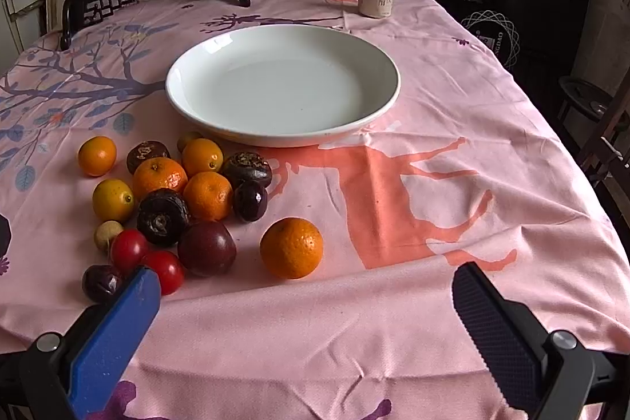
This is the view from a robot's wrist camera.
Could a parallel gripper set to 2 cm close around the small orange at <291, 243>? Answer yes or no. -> No.
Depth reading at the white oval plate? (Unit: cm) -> ~39.0 cm.
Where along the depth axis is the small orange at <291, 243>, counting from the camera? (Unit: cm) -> ~21.0 cm.
